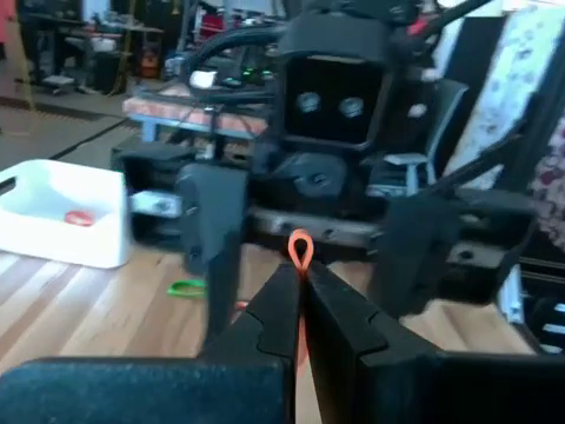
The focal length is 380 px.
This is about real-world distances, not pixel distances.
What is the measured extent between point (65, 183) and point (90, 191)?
0.129ft

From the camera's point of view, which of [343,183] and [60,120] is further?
[60,120]

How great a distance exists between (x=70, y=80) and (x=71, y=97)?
1.430ft

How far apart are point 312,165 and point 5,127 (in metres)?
4.316

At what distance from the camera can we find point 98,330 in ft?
1.253

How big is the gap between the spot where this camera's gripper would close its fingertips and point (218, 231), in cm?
5.0

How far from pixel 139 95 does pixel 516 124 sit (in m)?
1.515

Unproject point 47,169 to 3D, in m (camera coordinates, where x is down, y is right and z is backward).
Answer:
(-0.065, -0.354, -0.557)

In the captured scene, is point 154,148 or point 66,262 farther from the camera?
point 66,262

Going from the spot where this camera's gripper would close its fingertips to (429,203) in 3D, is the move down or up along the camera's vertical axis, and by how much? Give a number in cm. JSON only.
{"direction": "up", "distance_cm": 2.3}

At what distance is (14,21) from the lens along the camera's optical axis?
462.6 centimetres

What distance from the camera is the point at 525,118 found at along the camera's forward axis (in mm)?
546

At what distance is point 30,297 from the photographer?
0.405 m

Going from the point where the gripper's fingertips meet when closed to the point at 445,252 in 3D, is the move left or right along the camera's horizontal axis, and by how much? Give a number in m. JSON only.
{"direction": "right", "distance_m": 0.061}

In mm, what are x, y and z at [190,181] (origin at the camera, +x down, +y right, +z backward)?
(-13, -39, -158)

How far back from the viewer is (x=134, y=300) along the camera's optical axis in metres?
0.434

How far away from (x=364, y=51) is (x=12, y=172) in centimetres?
54.6

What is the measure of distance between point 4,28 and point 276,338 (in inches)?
245.28

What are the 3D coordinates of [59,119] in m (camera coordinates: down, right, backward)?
(-1.020, -2.463, -4.091)

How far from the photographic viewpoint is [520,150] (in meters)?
0.554

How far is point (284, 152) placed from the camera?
176 millimetres

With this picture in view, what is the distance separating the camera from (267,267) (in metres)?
0.552

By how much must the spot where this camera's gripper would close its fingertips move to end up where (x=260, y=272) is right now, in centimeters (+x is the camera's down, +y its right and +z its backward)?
(6.6, -3.7, -43.0)

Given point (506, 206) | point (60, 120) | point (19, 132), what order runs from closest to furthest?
point (506, 206), point (19, 132), point (60, 120)

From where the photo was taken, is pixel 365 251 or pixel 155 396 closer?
pixel 155 396

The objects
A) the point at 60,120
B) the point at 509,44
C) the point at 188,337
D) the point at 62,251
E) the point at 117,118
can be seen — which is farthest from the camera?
the point at 117,118

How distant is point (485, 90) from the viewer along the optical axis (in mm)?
3362
